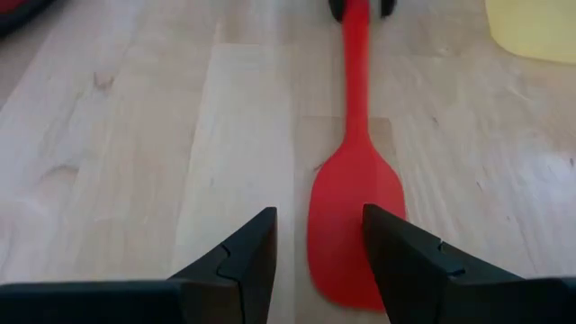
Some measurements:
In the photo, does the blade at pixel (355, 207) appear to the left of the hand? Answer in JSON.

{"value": false}

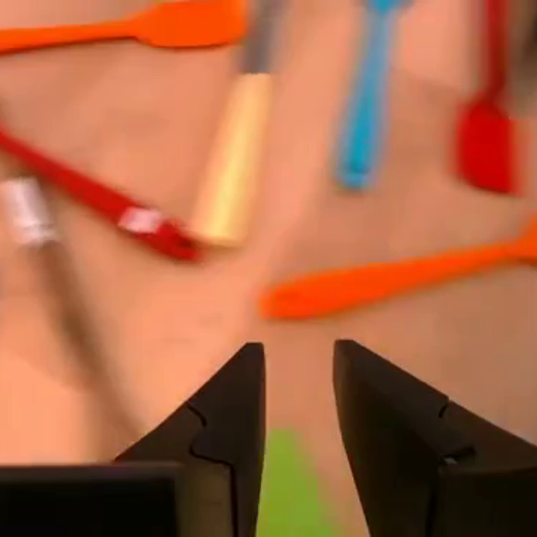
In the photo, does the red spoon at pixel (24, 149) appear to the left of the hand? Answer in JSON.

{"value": true}

